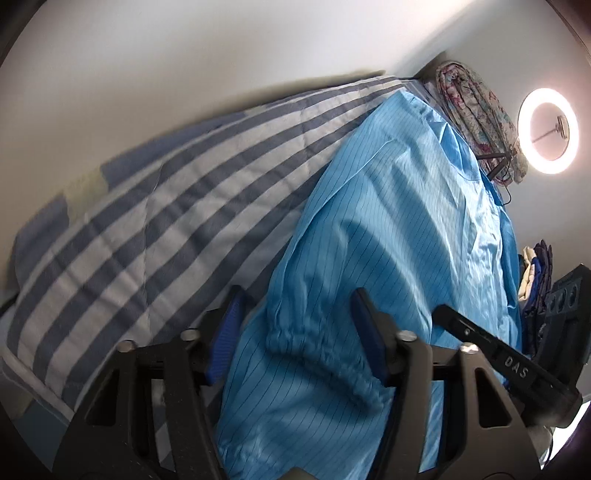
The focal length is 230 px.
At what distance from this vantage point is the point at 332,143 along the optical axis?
0.207 metres

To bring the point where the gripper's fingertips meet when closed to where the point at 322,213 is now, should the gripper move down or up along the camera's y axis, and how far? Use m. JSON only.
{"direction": "up", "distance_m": 0.049}

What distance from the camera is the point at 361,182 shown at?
0.599 feet

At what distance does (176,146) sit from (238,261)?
3.69 inches

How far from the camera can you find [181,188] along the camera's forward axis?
0.402 ft

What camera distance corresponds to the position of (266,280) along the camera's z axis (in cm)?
13.4

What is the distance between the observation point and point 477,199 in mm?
419

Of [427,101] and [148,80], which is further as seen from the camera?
[427,101]

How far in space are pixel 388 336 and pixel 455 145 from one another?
512 millimetres

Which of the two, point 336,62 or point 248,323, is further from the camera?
point 336,62

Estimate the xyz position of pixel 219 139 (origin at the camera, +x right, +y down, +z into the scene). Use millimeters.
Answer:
(-54, -68, 147)

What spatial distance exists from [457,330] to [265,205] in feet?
0.667

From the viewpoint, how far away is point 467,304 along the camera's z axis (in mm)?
240

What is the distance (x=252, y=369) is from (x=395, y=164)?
0.735 feet

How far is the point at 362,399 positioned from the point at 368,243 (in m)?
0.109

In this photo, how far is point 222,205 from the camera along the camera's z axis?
0.440 ft

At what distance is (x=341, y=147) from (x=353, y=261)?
0.353 feet

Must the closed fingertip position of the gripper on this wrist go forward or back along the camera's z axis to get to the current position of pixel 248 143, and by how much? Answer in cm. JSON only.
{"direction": "forward", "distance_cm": 2.8}

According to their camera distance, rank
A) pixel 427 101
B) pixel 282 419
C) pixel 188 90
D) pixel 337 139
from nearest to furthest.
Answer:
pixel 282 419 < pixel 188 90 < pixel 337 139 < pixel 427 101

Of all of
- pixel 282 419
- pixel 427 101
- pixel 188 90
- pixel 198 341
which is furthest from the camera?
pixel 427 101

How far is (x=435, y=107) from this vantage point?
755mm

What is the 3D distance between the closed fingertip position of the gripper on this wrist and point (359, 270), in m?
0.049

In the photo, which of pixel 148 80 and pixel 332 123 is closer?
pixel 148 80

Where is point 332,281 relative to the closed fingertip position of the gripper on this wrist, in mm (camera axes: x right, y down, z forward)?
(23, -6, 7)

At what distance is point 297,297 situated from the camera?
12.3cm

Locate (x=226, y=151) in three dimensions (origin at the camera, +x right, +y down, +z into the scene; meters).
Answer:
(-0.048, -0.057, 0.146)

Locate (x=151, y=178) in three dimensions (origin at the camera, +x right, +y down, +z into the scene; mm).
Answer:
(-86, -33, 114)
